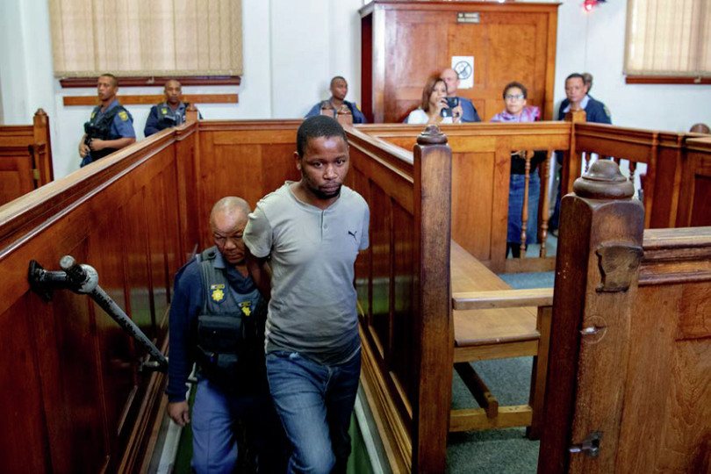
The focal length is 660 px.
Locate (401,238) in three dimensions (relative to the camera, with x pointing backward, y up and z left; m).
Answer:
(-2.19, 0.00, -0.15)

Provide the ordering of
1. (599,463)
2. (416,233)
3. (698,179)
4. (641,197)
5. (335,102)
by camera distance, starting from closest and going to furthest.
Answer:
(599,463), (416,233), (698,179), (641,197), (335,102)

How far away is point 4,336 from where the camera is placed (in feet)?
3.84

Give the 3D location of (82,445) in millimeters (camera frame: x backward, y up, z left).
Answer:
(-1619, -512, 669)

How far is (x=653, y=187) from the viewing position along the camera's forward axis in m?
3.43

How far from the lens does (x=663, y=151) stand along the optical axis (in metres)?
3.36

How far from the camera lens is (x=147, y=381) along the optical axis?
2580mm

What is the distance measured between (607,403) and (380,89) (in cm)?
543

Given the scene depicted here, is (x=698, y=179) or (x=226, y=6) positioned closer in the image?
(x=698, y=179)

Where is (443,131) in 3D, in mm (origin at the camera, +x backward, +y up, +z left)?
(-4121, 661, -551)

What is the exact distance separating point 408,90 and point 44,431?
17.8ft

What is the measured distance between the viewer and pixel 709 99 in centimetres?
748

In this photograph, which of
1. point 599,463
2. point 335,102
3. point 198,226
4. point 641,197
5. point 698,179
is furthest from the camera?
point 335,102

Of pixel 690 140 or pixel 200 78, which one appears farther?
pixel 200 78

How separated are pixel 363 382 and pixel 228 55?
482cm

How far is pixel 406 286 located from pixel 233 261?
60cm

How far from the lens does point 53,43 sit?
21.8 ft

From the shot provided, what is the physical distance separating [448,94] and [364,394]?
11.7ft

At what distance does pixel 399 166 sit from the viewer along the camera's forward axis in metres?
2.11

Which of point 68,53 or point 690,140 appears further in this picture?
point 68,53

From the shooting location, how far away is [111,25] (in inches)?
263

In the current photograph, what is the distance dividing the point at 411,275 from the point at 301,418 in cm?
54

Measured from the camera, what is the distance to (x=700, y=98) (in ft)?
24.5
